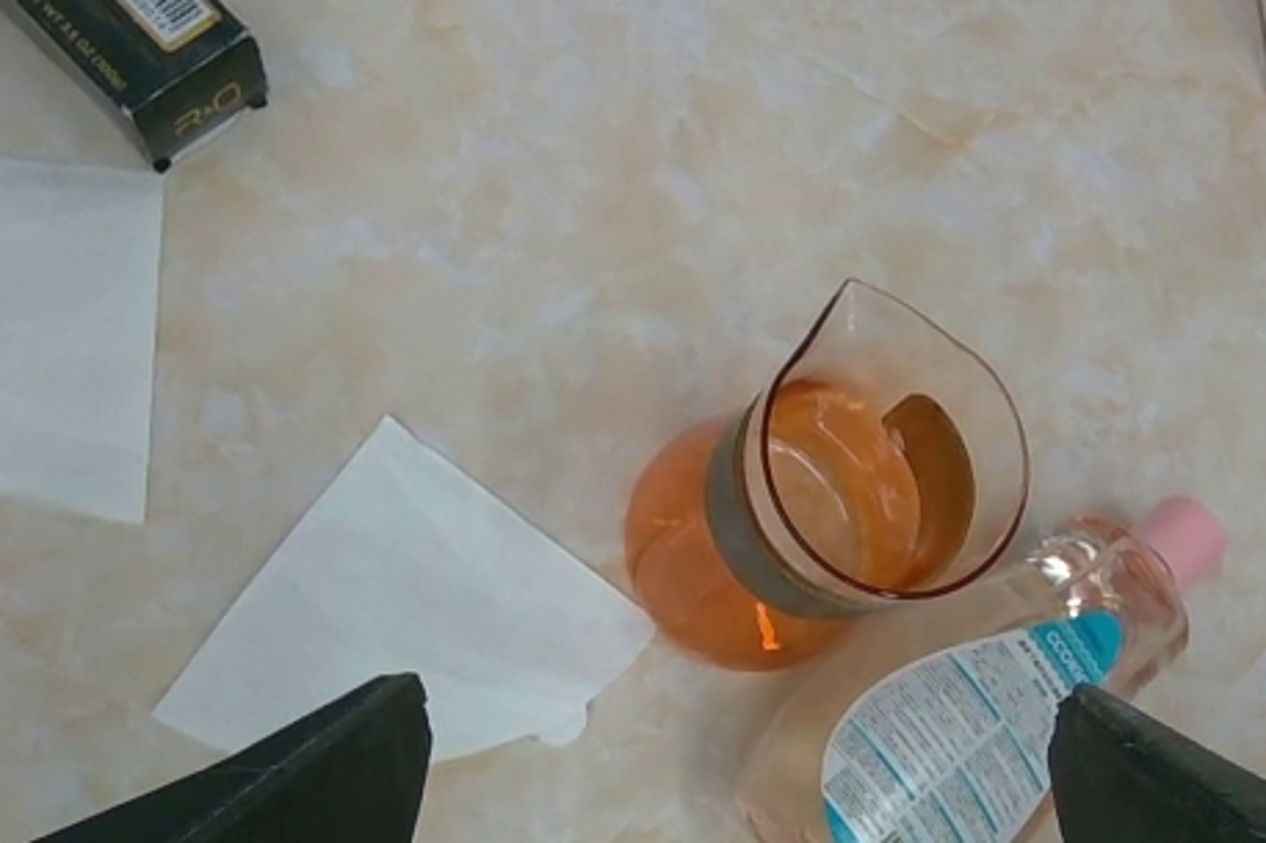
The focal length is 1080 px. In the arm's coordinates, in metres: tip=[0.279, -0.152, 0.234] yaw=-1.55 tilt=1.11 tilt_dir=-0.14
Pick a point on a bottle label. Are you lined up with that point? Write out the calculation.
Bottle label: at (935, 764)
Spot straight below the gripper: (536, 766)
Gap right in the image: about 0.118 m
Gap up in the image: about 0.001 m
Image right, in the arm's axes = (cos(yaw), sin(yaw)) = (cos(-1.55), sin(-1.55)) = (0.021, -1.000)
Image up, in the arm's axes = (-sin(yaw), cos(yaw)) = (1.000, 0.021)
Move = gap right * image right + gap up * image up = 0.118 * (0.021, -1.000) + 0.001 * (1.000, 0.021) = (0.003, -0.118) m
Target = tip + move = (0.279, -0.152) + (0.003, -0.118) = (0.282, -0.270) m
Distance to move = sqrt(0.003^2 + (-0.118)^2) = 0.118 m
Lined up (within 0.02 m)? 0.118 >= 0.02, so no
